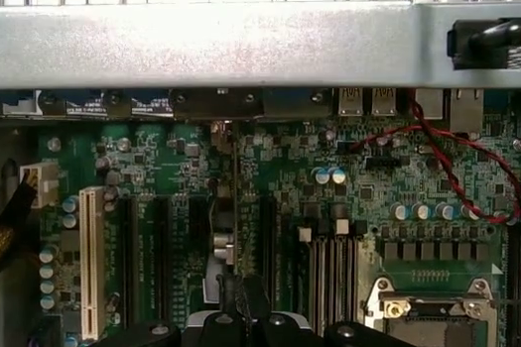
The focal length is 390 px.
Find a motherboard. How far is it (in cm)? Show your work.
Pixel: (355, 229)
Endpoints: (39, 214), (509, 236)
Apparent size = √((509 - 39)² + (236 - 214)²) = 471 px
Actual size ≈ 27.7 cm
Depth = focal length · actual size / apparent size = 390 · 27.7 / 471 = 22.9 cm
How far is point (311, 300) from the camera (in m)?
0.225
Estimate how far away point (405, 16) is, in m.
0.075
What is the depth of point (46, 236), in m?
0.233
